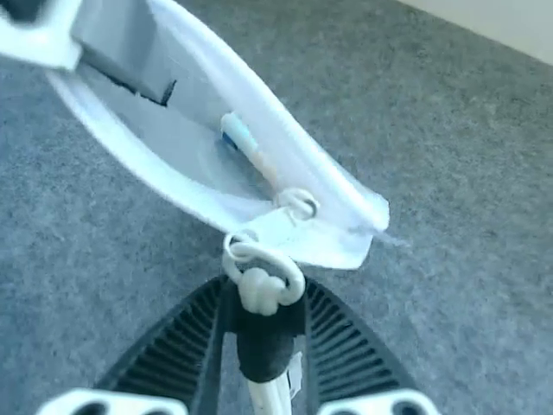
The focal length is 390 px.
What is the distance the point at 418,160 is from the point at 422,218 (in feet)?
0.184

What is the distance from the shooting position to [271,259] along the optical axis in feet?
0.379

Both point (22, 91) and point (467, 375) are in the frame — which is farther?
point (22, 91)

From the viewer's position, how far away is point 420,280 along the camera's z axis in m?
0.269

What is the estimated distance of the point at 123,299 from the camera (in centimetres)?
25.9

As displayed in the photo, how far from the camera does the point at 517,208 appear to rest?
30.2 centimetres

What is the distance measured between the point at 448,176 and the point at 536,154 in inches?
3.29

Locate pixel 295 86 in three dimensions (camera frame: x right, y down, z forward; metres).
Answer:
(0.009, -0.114, 0.368)

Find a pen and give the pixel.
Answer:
(245, 150)

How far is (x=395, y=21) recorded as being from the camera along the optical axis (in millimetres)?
424

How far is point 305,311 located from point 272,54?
1.102ft

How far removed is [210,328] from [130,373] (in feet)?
0.077

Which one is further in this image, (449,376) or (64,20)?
(449,376)

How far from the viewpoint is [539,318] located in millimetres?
257

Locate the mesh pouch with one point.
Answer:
[172, 156]

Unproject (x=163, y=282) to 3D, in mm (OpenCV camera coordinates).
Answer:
(-83, 51, 266)

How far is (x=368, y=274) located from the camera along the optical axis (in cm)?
27.1

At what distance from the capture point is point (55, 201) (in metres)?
0.299

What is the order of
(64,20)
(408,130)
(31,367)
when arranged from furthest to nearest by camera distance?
1. (408,130)
2. (31,367)
3. (64,20)
